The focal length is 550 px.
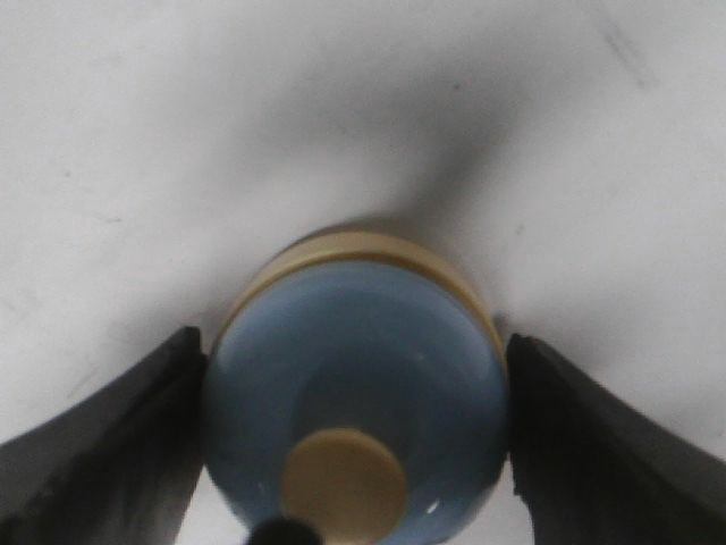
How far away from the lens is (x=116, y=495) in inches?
3.08

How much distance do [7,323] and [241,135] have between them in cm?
7.0

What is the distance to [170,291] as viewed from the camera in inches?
5.10

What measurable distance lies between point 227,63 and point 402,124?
0.04 meters

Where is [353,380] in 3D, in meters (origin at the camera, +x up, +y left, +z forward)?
(-0.021, 0.002, 0.088)

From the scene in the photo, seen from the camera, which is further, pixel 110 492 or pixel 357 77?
pixel 357 77

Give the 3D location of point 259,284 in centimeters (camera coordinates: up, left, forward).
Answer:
(-0.7, 2.0, 10.7)

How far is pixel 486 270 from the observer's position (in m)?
0.13

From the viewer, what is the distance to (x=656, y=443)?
0.248 feet

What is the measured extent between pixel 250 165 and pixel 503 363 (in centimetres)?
6.9

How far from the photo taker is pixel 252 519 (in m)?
0.09

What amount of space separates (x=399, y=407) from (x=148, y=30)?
96mm

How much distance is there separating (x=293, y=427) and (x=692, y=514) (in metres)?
0.05

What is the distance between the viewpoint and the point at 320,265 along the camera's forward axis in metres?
0.10

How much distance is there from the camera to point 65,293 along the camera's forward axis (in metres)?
0.13

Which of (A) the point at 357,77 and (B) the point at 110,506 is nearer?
(B) the point at 110,506

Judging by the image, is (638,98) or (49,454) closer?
(49,454)

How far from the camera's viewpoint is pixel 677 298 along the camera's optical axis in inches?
5.03

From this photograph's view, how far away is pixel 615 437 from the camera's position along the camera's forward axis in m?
0.08

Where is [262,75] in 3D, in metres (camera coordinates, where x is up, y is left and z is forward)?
(0.038, 0.022, 0.124)
